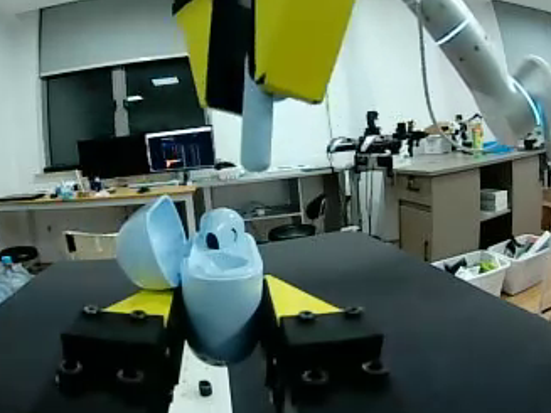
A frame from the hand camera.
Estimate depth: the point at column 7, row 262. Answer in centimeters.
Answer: 148.2 cm
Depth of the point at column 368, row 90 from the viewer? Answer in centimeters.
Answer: 296.7 cm
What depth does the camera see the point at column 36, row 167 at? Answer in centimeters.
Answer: 263.7 cm
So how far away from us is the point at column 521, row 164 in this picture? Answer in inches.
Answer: 72.1 in
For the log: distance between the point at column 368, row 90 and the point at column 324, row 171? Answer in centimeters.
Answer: 98.9 cm
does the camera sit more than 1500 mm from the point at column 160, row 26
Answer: yes
